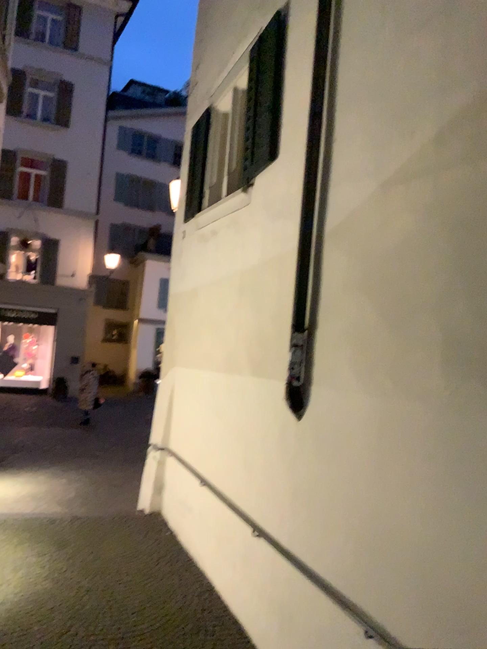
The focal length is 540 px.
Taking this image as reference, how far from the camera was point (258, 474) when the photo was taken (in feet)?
13.7

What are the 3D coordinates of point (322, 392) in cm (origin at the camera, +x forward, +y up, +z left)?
(343, -48, -50)

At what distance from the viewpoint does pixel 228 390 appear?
4996 mm

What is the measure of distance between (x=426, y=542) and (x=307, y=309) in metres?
1.62

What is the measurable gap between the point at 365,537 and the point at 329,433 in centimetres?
64

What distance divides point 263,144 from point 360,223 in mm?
1814

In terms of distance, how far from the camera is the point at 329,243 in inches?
138

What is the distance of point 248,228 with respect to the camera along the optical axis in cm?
493

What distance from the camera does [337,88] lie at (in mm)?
3570

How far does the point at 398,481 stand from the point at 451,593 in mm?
530

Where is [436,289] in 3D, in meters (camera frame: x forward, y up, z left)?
(2.52, 0.13, -0.90)

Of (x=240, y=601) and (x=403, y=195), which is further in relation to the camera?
(x=240, y=601)

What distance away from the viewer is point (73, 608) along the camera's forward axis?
4.40m

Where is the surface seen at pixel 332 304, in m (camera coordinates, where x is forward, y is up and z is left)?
(3.41, 0.08, -0.57)

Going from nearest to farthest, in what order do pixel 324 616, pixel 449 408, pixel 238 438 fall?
pixel 449 408 < pixel 324 616 < pixel 238 438

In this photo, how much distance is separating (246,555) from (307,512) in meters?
1.10

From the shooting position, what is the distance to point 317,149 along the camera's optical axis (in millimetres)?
3617

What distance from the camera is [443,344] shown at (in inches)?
96.1

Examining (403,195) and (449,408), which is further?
(403,195)

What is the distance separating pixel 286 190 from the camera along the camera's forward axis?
4.17 m

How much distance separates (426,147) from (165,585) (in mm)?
4285

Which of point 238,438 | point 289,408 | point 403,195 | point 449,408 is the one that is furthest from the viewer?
point 238,438

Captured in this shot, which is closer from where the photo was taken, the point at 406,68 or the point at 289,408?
the point at 406,68
